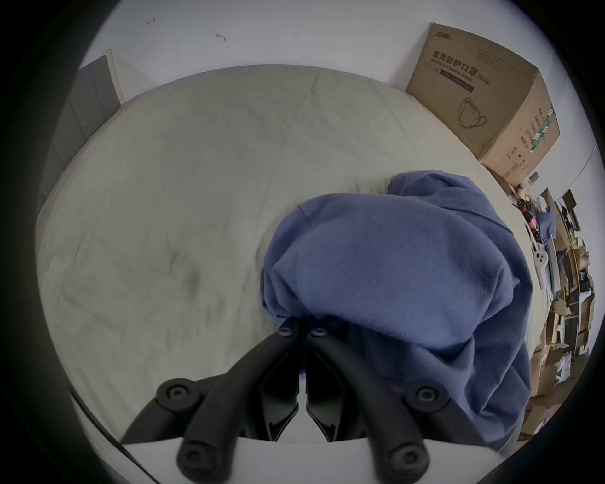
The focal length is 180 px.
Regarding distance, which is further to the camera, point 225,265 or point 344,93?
point 344,93

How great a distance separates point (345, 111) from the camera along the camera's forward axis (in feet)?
0.922

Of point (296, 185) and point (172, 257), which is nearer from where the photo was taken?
point (172, 257)

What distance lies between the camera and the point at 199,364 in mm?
97

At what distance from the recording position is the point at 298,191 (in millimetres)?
172

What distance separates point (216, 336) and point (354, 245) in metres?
0.112

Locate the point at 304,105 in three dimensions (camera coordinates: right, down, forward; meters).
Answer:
(0.004, -0.260, 0.273)

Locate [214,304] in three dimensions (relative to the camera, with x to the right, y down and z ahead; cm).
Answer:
(-6.6, 4.6, 11.8)

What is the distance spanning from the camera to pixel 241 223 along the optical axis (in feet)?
0.491

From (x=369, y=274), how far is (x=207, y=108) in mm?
384

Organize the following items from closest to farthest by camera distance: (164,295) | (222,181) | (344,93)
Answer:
(164,295)
(222,181)
(344,93)

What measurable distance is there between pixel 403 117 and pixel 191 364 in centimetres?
58.5

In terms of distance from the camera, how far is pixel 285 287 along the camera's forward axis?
0.107 meters

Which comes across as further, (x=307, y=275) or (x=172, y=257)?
(x=172, y=257)

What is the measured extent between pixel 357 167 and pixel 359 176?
0.056 feet

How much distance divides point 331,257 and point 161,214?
17.1 cm

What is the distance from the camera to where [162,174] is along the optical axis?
0.166 m

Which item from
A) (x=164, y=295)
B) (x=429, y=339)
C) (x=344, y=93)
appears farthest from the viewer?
(x=344, y=93)

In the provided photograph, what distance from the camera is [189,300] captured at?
0.116 metres

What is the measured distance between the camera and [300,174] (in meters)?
0.183

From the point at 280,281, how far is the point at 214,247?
6.9 cm

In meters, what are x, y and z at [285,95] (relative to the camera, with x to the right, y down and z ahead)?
(-0.037, -0.308, 0.290)

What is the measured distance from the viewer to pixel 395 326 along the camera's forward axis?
0.236 ft
